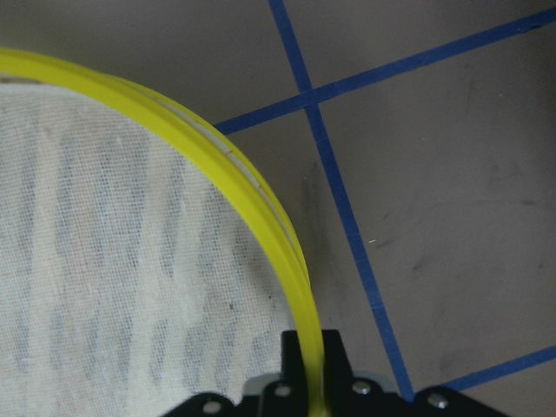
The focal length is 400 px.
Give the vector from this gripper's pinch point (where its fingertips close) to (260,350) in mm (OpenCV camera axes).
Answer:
(-21, 7, 26)

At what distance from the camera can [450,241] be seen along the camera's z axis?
0.296 meters

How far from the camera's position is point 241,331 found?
0.187m

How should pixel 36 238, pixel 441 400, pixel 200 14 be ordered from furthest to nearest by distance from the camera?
1. pixel 200 14
2. pixel 36 238
3. pixel 441 400

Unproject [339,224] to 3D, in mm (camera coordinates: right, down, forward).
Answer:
(41, 14, 295)

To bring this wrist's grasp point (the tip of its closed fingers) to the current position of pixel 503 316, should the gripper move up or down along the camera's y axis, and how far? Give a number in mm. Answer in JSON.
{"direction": "down", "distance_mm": 23}

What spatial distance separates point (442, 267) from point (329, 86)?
0.156 metres

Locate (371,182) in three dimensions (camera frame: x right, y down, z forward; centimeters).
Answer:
(6.4, -1.7, 29.3)

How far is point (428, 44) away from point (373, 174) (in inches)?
3.96

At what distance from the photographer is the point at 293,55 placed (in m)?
0.288

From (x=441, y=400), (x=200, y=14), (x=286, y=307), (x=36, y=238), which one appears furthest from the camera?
(x=200, y=14)

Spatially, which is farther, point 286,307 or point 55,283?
point 55,283

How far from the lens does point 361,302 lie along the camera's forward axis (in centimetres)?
29.8

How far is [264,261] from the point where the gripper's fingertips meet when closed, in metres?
0.044

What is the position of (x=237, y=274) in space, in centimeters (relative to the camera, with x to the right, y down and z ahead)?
(-2.1, 3.2, 18.6)

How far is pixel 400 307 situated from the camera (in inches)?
11.74

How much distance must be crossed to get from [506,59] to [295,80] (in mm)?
153

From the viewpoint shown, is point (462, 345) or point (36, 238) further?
point (462, 345)

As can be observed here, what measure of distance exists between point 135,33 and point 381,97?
0.601 feet

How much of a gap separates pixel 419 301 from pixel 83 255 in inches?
8.96

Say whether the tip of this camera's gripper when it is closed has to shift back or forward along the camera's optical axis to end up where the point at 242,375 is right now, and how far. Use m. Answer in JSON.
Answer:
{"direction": "forward", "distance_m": 0.031}

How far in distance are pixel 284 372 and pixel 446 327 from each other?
214mm

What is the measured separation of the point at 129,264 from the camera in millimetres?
206

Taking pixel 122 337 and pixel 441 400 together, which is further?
pixel 122 337

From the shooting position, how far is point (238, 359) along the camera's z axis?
191mm

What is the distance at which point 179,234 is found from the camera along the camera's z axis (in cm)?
20.6

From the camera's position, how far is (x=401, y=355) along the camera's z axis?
0.984 ft
